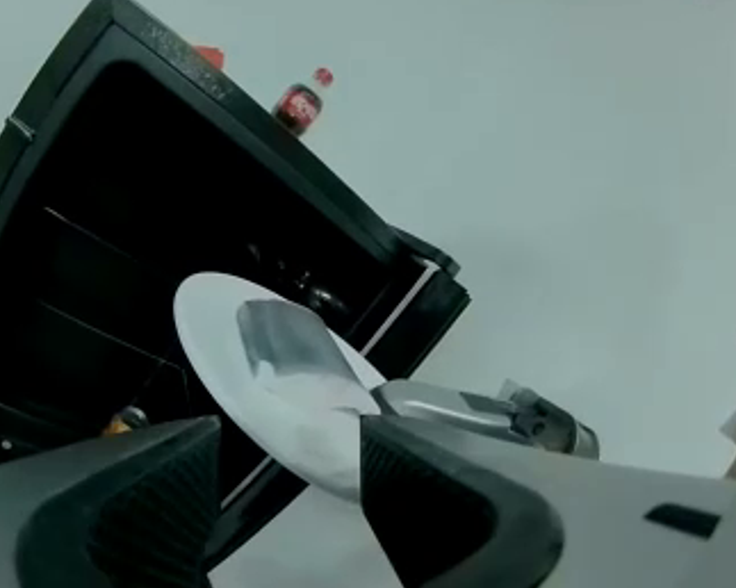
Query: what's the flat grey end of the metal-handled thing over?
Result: the white plate
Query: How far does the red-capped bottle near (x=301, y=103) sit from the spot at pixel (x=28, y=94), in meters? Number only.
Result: 0.356
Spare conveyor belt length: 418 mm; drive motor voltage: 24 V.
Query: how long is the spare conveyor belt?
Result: 418 mm
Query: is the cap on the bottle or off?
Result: The cap is on the bottle.
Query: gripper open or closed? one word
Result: Open
